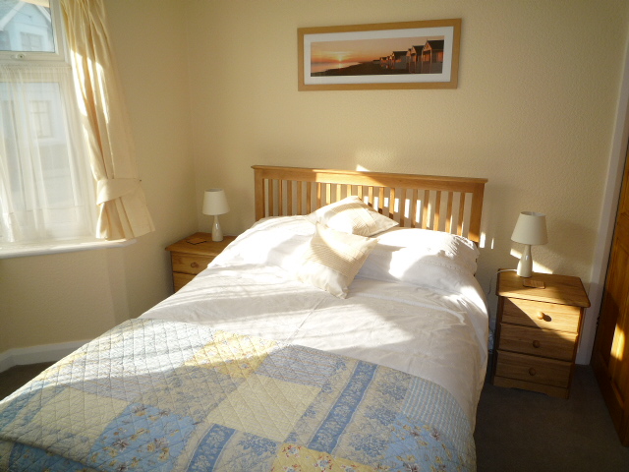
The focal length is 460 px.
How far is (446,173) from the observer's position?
3.03 m

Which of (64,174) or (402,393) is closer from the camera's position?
(402,393)

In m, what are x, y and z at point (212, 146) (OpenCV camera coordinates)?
(-0.79, -0.70, 3.58)

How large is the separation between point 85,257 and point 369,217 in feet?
5.92

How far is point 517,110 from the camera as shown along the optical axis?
2.81 m

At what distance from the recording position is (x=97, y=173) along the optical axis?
9.00 feet

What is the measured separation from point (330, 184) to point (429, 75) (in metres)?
0.95

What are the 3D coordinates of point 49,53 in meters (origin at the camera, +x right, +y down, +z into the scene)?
(-1.52, -1.05, 2.65)

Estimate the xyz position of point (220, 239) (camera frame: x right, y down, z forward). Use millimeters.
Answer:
(-720, 26, 3541)

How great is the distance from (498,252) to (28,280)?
2.97 meters

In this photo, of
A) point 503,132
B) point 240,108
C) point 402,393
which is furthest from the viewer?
point 240,108

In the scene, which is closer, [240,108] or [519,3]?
[519,3]

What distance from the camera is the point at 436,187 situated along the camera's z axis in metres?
2.96

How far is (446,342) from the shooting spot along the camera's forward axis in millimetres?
1935

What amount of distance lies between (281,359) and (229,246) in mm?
1344

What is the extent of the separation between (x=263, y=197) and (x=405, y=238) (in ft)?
3.91

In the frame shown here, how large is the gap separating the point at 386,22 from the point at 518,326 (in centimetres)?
203

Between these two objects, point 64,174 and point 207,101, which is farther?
point 207,101

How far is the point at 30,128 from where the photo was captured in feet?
8.64

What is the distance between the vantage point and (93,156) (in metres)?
2.72

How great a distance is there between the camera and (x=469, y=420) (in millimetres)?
1639

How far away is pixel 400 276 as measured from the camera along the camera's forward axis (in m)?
2.52

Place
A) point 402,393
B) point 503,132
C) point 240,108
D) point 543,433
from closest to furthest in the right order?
point 402,393 < point 543,433 < point 503,132 < point 240,108
